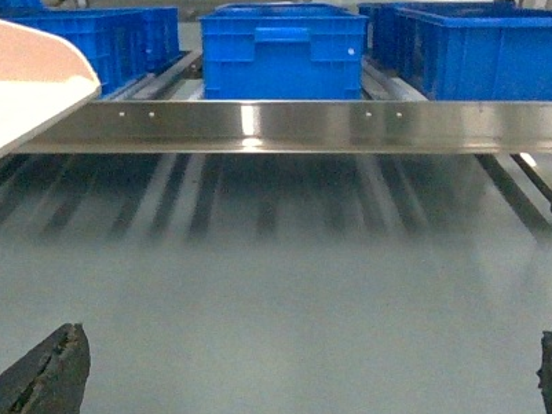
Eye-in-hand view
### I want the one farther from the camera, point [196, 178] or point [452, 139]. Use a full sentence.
Of point [196, 178] and point [452, 139], the more remote from the camera is point [196, 178].

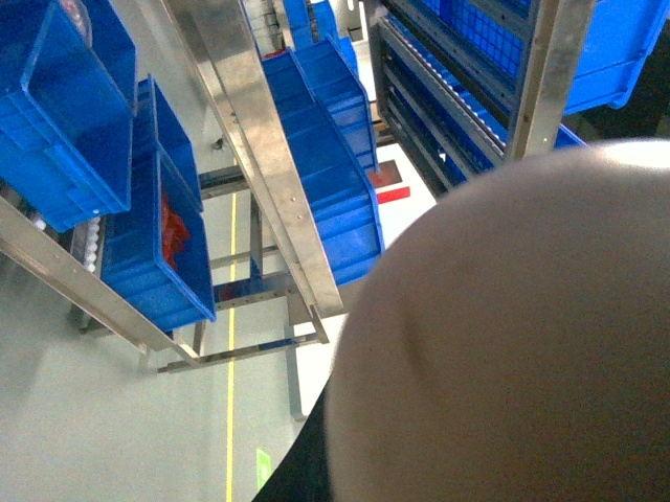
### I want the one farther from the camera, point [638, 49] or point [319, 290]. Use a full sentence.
Of point [638, 49] and point [319, 290], the more remote from the camera is point [319, 290].

